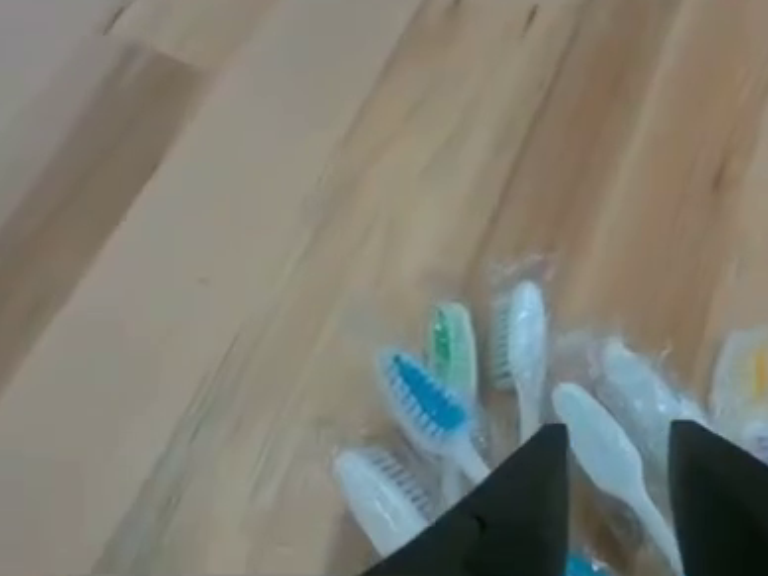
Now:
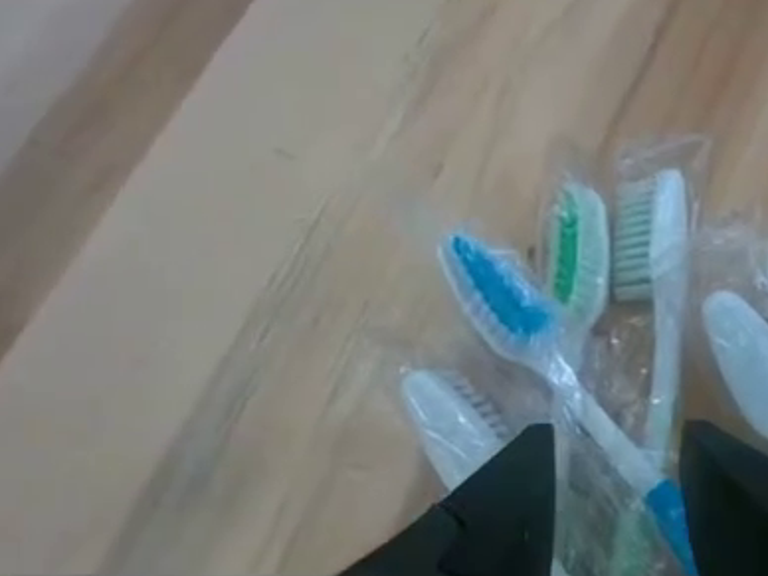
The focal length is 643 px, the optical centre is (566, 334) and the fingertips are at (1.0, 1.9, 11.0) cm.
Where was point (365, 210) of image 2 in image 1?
[278, 326]
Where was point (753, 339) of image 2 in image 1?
[592, 418]
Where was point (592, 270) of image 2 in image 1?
[466, 369]
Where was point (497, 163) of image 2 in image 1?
[388, 282]
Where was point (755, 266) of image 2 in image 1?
[591, 360]
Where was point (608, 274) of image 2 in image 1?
[478, 371]
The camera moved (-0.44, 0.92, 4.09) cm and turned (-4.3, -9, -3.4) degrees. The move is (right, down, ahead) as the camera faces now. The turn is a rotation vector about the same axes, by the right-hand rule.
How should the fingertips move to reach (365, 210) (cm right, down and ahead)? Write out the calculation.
In image 1: (278, 326)
Lens distortion: small
Without the rotation = (278, 326) rotated by (4.3, 9, 3.4) degrees = (393, 266)
Parallax in y = 266 − 210 = 56 px
Pixels from centre = 266 − 334 = -68 px
Depth = (focal length × move down − pixels from centre × move ahead) ÷ parallax = (643 × 0.92 − (-68) × 4.09) ÷ 56 = (591.56 − (-278.12)) ÷ 56 = 869.68 ÷ 56 = 15.5 cm
Right of the camera = (x − centre x) × depth ÷ focal length = (365 − 566) × 15.5 ÷ 643 = -4.8 cm
Down from the camera = (y − centre y) × depth ÷ focal length = (210 − 334) × 15.5 ÷ 643 = -3.0 cm
Offset = (right, down, depth) − fingertips = (-4.8, -3.0, 15.5) − (1.0, 1.9, 11.0) = (-5.8, -4.9, 4.5) cm
Would the fingertips close on that exact spot? no
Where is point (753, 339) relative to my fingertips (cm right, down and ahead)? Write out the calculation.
In image 1: (592, 418)
Lens distortion: small
Without the rotation = (592, 418) rotated by (4.3, 9, 3.4) degrees = (690, 375)
Parallax in x = 690 − 753 = -63 px
Pixels from centre = 690 − 566 = 124 px
Depth = (focal length × move right − pixels from centre × move ahead) ÷ parallax = (643 × (-0.44) − 124 × 4.09) ÷ (-63) = (-282.92 − 507.16) ÷ (-63) = -790.08 ÷ (-63) = 12.5 cm
Right of the camera = (x − centre x) × depth ÷ focal length = (753 − 566) × 12.5 ÷ 643 = 3.6 cm
Down from the camera = (y − centre y) × depth ÷ focal length = (339 − 334) × 12.5 ÷ 643 = 0.1 cm
Offset = (right, down, depth) − fingertips = (3.6, 0.1, 12.5) − (1.0, 1.9, 11.0) = (2.6, -1.8, 1.5) cm
Would the fingertips close on that exact spot? no
